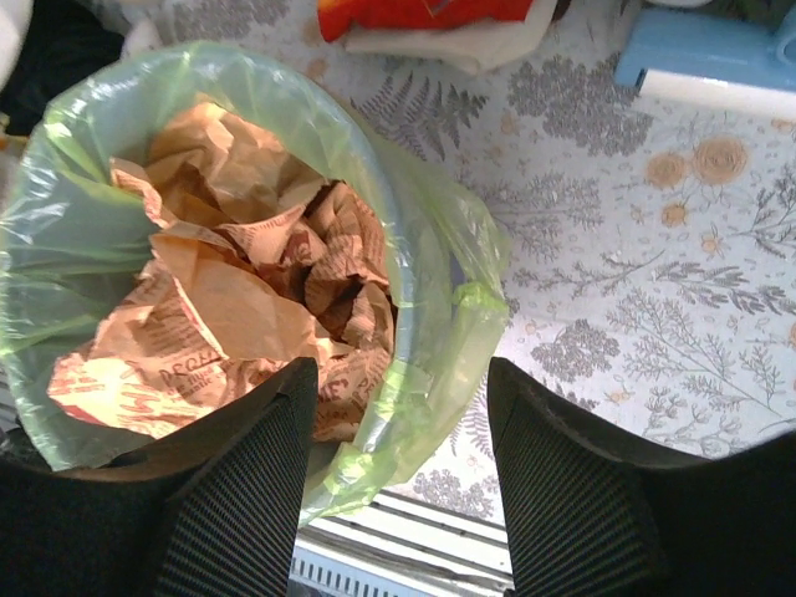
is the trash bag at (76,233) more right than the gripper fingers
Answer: no
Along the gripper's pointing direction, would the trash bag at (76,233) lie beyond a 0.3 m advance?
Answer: no
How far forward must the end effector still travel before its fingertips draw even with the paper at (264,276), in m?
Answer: 0.113 m
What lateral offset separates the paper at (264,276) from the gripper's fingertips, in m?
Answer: 0.079 m left
